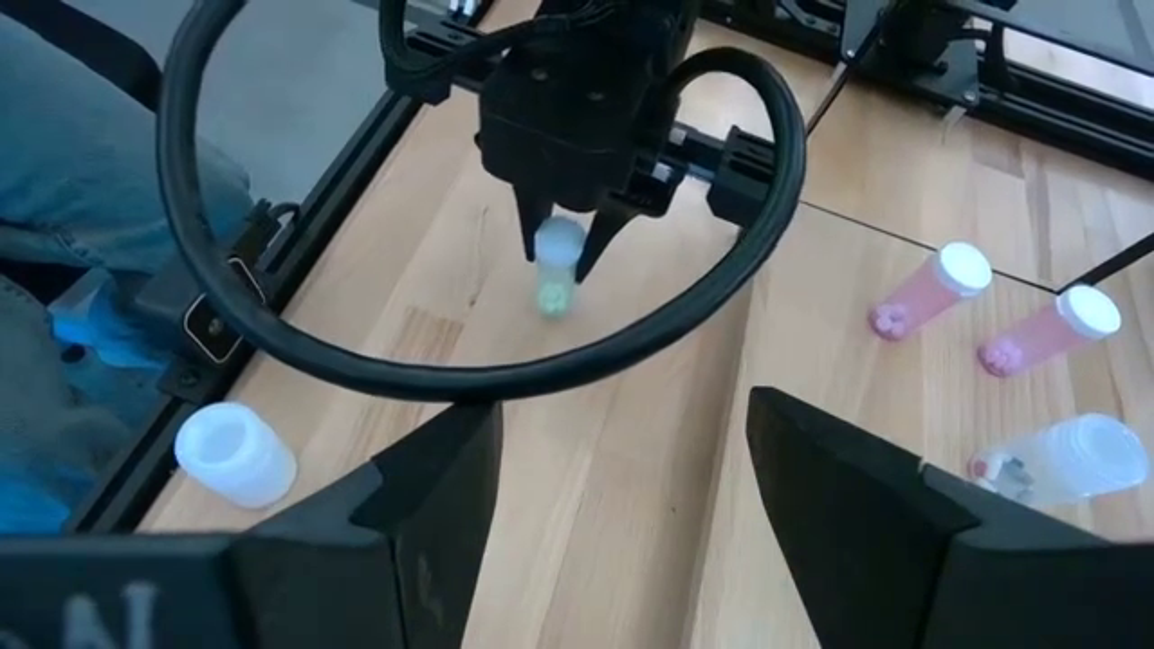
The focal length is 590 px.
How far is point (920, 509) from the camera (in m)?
0.065
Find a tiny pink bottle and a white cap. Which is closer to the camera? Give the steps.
Tiny pink bottle: pixel (951, 278), depth: about 28.1 cm
White cap: pixel (235, 457), depth: about 23.1 cm
Comparison: 23.1 < 28.1
Answer: white cap
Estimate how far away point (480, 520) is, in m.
0.090
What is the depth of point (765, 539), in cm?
26.5
